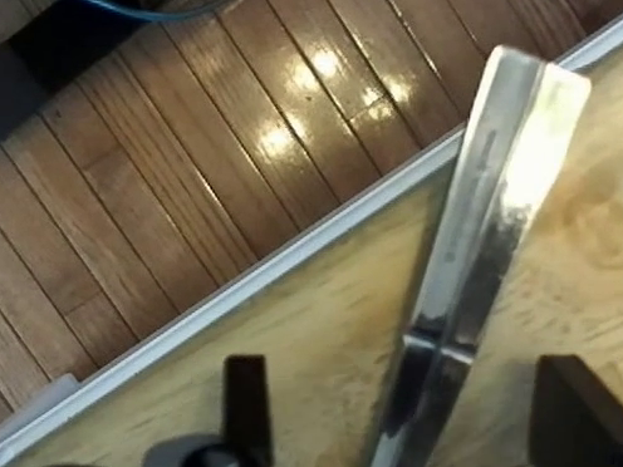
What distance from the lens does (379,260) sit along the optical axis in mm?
175

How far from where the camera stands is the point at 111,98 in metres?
1.065

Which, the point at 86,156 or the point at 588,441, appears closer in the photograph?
the point at 588,441

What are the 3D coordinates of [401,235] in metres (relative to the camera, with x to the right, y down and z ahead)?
(0.017, 0.001, 0.175)

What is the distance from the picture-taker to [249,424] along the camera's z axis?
0.135m

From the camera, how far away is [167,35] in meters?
1.066

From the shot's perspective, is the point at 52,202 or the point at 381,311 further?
the point at 52,202

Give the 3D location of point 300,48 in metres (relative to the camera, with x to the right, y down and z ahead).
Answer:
(-0.014, -0.213, 1.086)

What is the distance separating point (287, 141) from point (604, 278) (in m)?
0.927

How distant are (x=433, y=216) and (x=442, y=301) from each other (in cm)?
1.6

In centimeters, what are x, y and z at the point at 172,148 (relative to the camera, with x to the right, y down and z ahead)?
(-16.4, -9.9, 107.8)

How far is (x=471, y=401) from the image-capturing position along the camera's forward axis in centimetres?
17.6

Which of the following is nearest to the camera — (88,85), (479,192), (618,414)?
(618,414)

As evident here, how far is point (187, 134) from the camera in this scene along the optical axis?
1079 millimetres

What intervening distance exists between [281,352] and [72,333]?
95.8 centimetres

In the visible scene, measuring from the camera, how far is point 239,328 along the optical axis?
17.4 cm

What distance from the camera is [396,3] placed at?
1094 mm

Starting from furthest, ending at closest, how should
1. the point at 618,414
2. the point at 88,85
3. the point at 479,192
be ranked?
the point at 88,85 → the point at 479,192 → the point at 618,414

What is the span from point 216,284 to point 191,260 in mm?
42

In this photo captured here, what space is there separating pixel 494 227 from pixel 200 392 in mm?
63

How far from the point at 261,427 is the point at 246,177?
3.165ft

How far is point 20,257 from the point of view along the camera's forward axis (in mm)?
1067
